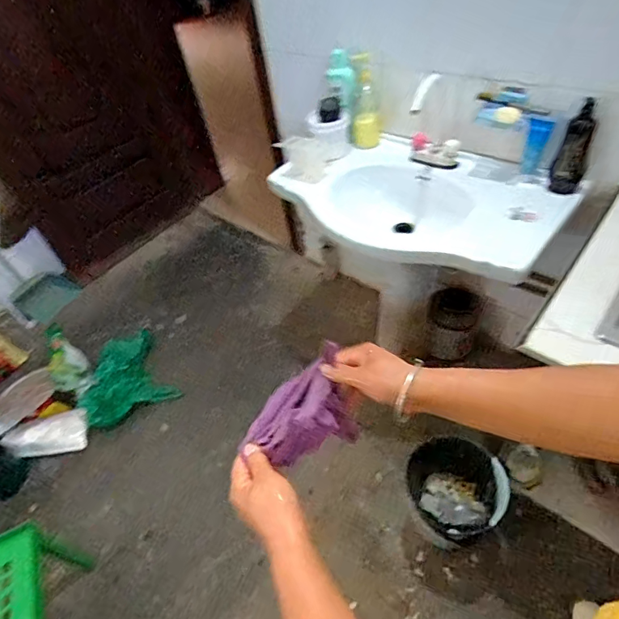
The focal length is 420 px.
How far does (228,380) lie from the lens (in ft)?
5.789

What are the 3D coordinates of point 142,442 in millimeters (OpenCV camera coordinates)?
(-630, 501, 1595)

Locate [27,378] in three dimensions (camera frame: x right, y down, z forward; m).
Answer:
(-1.117, 0.273, 1.675)

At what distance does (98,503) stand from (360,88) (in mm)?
1616

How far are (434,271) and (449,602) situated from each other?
896 mm

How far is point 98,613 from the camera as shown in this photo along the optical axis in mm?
1234

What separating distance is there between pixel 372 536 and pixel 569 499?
0.554 meters

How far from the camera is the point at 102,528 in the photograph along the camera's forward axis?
140.7 cm

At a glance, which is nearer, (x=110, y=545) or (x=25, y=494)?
(x=110, y=545)

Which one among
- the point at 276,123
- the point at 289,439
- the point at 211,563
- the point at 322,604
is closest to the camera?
the point at 322,604

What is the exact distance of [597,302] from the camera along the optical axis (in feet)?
3.686

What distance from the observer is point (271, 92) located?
5.975 ft

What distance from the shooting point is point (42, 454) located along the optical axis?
1.585 metres

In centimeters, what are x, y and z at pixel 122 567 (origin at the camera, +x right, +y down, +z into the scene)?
(-58.9, 81.4, 133.3)

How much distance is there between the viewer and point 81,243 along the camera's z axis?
236.3cm

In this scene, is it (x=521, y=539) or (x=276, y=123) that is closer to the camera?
(x=521, y=539)

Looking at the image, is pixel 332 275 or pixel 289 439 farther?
pixel 332 275

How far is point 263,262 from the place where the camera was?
2.084 meters

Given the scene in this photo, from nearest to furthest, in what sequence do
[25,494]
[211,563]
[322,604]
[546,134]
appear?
1. [322,604]
2. [546,134]
3. [211,563]
4. [25,494]

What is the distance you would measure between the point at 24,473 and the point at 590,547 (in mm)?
1839

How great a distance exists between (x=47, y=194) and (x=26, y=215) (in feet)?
0.479

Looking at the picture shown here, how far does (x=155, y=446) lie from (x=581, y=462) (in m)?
1.391

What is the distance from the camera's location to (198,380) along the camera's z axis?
1.738m
